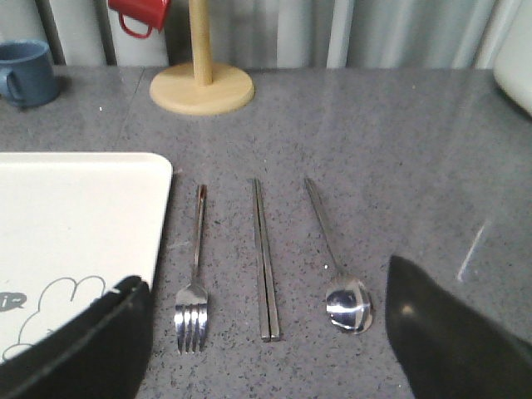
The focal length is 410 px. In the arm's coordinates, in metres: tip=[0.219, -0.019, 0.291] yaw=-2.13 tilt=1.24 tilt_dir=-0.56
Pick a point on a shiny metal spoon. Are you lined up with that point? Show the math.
Shiny metal spoon: pixel (347, 299)
Where the gripper would land, going straight down: below the picture
Error right in the picture: about 0.059 m
Error up in the picture: about 0.129 m
Picture right, in the arm's axes = (cos(yaw), sin(yaw)) = (cos(-2.13), sin(-2.13)) = (-0.531, -0.848)
Picture up, in the arm's axes = (-sin(yaw), cos(yaw)) = (0.848, -0.531)
Move = error right * picture right + error up * picture up = 0.059 * (-0.531, -0.848) + 0.129 * (0.848, -0.531) = (0.078, -0.119) m
Target = tip + move = (0.219, -0.019) + (0.078, -0.119) = (0.297, -0.138) m
Length of the move = sqrt(0.078^2 + (-0.119)^2) = 0.142 m
Lined up (within 0.02 m)? 0.142 >= 0.02, so no
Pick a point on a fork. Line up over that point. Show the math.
Fork: pixel (191, 298)
Where the gripper would land, going straight down: below the picture
Error right in the picture: about -0.063 m
Error up in the picture: about 0.123 m
Picture right, in the arm's axes = (cos(yaw), sin(yaw)) = (cos(-2.13), sin(-2.13)) = (-0.531, -0.848)
Picture up, in the arm's axes = (-sin(yaw), cos(yaw)) = (0.848, -0.531)
Move = error right * picture right + error up * picture up = -0.063 * (-0.531, -0.848) + 0.123 * (0.848, -0.531) = (0.138, -0.012) m
Target = tip + move = (0.219, -0.019) + (0.138, -0.012) = (0.357, -0.031) m
Length of the move = sqrt(0.138^2 + (-0.012)^2) = 0.139 m
Lined up to begin with (within 0.02 m)? 0.139 >= 0.02, so no
